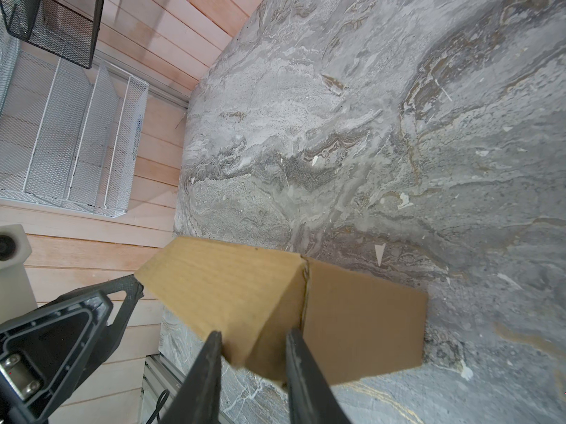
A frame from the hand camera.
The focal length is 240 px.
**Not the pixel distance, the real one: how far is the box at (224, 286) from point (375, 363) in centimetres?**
10.0 cm

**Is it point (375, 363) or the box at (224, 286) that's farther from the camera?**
Point (375, 363)

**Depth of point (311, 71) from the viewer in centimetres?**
34.2 cm

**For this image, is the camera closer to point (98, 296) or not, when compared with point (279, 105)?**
Yep

